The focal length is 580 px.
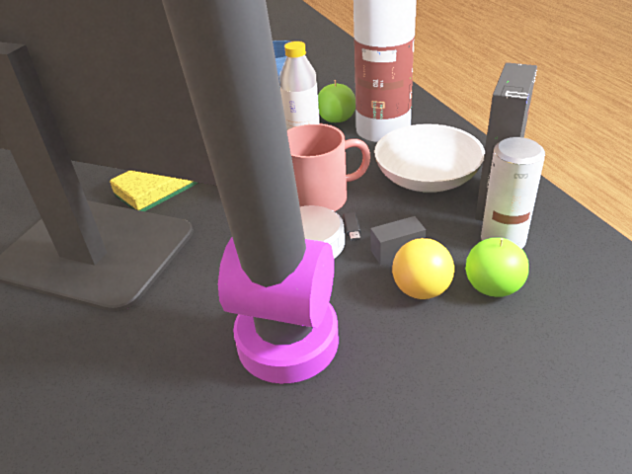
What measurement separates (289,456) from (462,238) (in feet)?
1.164

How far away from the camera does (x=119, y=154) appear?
61.8cm

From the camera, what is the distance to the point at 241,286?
522 mm

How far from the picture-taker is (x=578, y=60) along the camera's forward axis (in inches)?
103.01

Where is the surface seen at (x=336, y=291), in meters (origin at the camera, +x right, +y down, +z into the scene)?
(0.023, 0.063, 0.671)

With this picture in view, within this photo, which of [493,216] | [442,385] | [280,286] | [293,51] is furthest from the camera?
[293,51]

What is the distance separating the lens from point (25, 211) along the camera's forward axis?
83.7cm

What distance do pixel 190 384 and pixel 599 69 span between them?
2.538 meters

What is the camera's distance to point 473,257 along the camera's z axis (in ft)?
2.068

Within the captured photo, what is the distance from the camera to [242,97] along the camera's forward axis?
375mm

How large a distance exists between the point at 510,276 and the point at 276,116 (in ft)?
1.098

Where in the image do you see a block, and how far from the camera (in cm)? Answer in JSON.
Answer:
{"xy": [394, 238], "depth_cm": 68.2}

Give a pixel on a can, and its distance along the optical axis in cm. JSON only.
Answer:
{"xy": [513, 190], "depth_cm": 64.0}

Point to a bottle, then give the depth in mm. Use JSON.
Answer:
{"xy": [298, 87], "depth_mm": 872}

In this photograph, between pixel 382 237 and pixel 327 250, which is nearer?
pixel 327 250

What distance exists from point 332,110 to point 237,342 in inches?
19.19

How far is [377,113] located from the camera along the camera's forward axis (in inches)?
35.04

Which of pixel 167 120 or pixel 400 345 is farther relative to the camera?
pixel 400 345

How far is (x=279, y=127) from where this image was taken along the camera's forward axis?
412mm

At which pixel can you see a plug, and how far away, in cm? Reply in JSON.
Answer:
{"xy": [352, 225], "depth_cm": 74.9}

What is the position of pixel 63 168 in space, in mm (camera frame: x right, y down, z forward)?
(-279, -76, 642)
